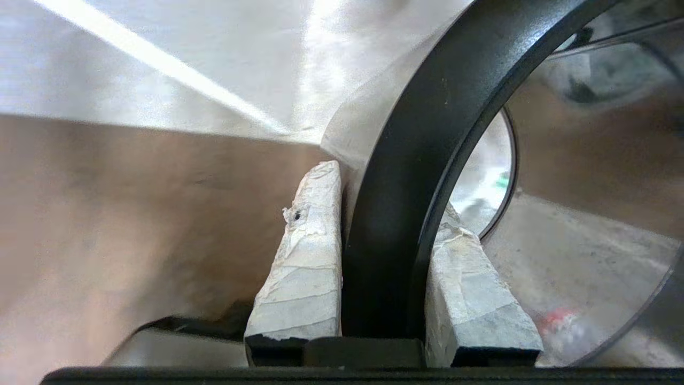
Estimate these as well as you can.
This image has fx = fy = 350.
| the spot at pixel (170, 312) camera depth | 87.0 cm. |
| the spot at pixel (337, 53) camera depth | 83.8 cm. |
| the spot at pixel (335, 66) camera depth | 83.6 cm. |
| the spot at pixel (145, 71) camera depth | 91.8 cm. |
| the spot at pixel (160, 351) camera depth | 59.8 cm. |
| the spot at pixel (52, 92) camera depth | 95.8 cm. |
